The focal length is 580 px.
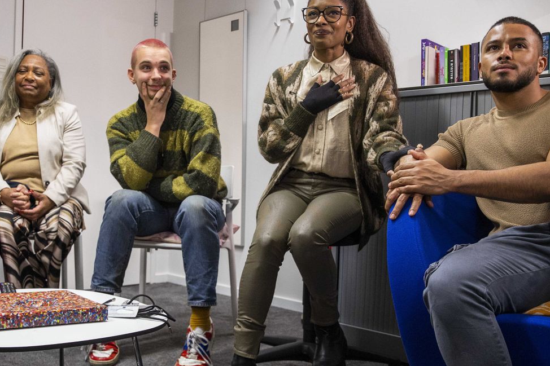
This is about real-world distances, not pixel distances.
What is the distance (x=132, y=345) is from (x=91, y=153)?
1.67m

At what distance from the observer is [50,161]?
2542 mm

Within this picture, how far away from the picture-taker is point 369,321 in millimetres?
2290

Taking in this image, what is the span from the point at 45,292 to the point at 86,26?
2.51 meters

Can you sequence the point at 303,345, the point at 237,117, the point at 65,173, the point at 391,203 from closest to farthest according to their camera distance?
the point at 391,203 → the point at 303,345 → the point at 65,173 → the point at 237,117

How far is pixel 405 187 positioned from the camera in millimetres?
1363

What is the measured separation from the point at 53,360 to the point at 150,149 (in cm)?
86

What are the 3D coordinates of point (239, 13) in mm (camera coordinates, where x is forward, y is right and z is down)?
(3615, -221, -1047)

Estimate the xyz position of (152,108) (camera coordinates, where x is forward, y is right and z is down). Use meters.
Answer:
(2.27, -0.48, -0.29)

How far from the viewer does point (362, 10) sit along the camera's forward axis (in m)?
2.00

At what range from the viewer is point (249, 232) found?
354 centimetres

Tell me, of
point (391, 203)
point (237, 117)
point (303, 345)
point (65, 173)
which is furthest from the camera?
point (237, 117)

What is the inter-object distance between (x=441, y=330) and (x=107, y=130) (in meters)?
1.66

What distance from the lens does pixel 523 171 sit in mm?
1341

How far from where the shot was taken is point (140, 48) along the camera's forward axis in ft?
7.44

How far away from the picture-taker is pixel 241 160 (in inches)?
140

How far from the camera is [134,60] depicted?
2.30m

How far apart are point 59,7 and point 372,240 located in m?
2.49

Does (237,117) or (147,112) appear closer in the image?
(147,112)

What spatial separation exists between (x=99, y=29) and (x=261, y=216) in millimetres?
2449

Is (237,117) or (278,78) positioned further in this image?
(237,117)

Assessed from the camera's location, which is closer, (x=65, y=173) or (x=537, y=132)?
(x=537, y=132)

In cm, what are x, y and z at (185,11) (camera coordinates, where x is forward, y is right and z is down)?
(402, -61, -118)
